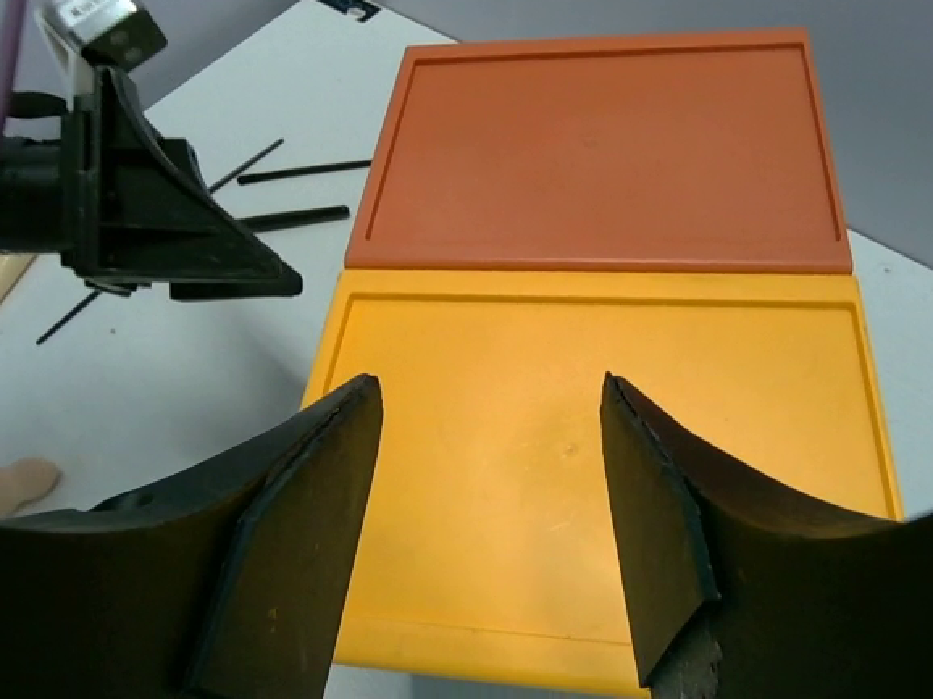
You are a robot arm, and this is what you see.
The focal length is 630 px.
gap fingertips the yellow lid (centimeters):
10.3
